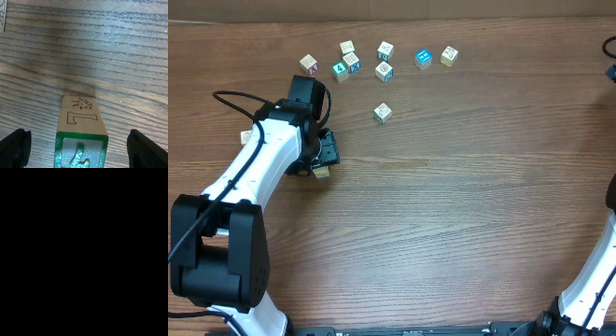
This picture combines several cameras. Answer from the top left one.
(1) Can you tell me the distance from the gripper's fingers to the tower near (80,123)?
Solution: 1.1 cm
